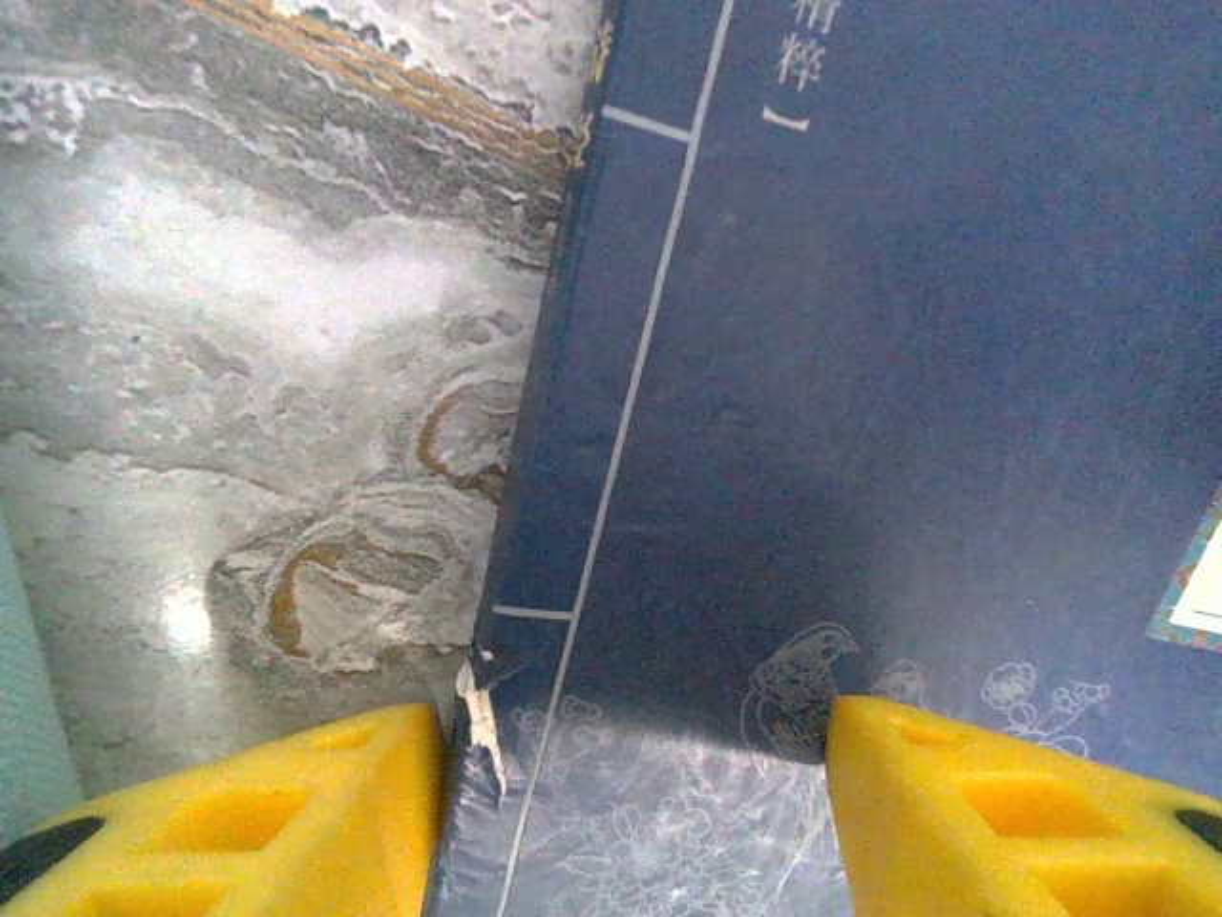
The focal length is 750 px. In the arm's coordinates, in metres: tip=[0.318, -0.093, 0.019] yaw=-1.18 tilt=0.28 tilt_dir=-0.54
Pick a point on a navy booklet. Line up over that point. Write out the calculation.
Navy booklet: at (871, 419)
Going straight down, the gripper lands at: (631, 741)
Offset right in the picture ≈ 0.026 m
Offset up in the picture ≈ 0.041 m
Picture right, in the arm's axes = (cos(yaw), sin(yaw)) = (cos(-1.18), sin(-1.18)) = (0.381, -0.925)
Picture up, in the arm's axes = (-sin(yaw), cos(yaw)) = (0.925, 0.381)
Move = offset right × picture right + offset up × picture up = 0.026 × (0.381, -0.925) + 0.041 × (0.925, 0.381) = (0.048, -0.008) m
Target = tip + move = (0.318, -0.093) + (0.048, -0.008) = (0.366, -0.101) m
Distance to move = √(0.048² + (-0.008)²) = 0.049 m
Lined up before moving (within 0.02 m)? 0.049 ≥ 0.02, so no
